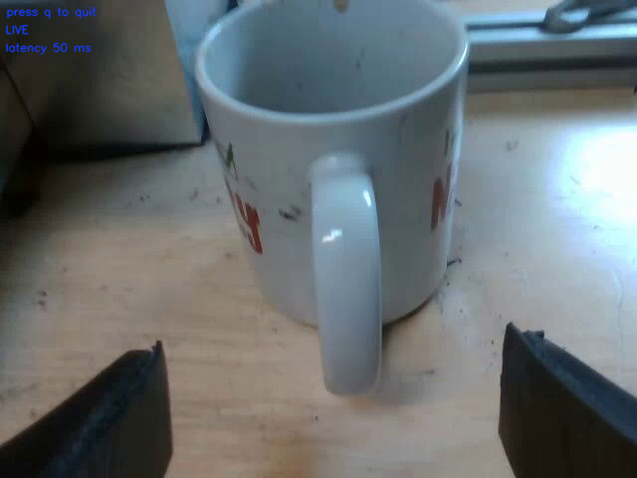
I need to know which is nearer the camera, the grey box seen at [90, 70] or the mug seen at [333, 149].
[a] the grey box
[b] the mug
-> b
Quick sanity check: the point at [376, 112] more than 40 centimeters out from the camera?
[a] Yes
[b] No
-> b
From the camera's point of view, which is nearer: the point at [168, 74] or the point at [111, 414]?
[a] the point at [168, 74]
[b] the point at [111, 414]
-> b
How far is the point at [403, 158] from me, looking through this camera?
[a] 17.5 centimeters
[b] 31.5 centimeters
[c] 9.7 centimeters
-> a
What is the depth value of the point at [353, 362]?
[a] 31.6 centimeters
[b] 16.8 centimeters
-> b
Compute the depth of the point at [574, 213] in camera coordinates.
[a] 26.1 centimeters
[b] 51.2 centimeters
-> a
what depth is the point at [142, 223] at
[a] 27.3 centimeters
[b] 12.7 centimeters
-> a
